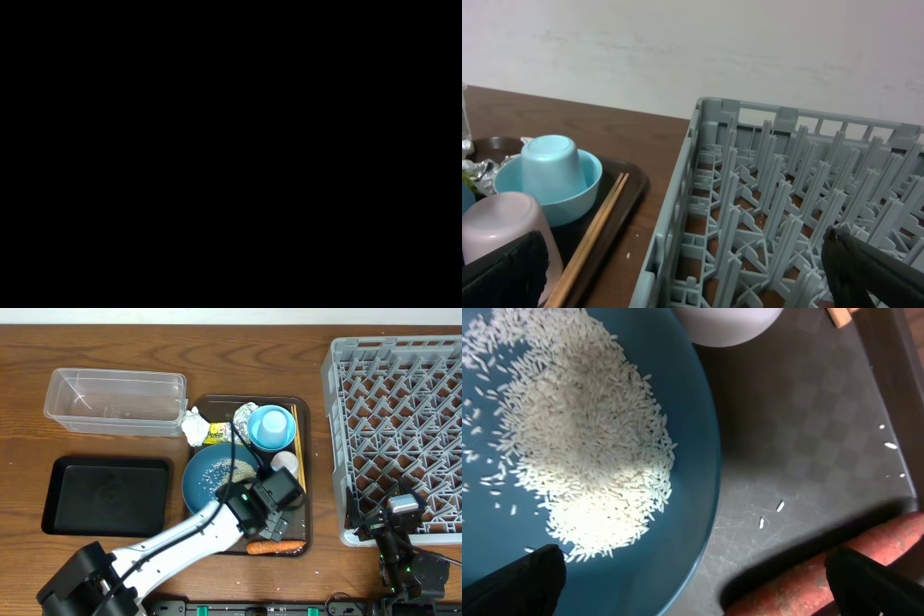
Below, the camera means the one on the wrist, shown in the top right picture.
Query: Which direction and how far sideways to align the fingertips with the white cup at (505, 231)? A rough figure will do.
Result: Left 5 inches.
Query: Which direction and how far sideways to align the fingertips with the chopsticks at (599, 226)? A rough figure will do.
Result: Left 4 inches.
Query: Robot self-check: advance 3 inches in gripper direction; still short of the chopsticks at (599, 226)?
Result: Yes.
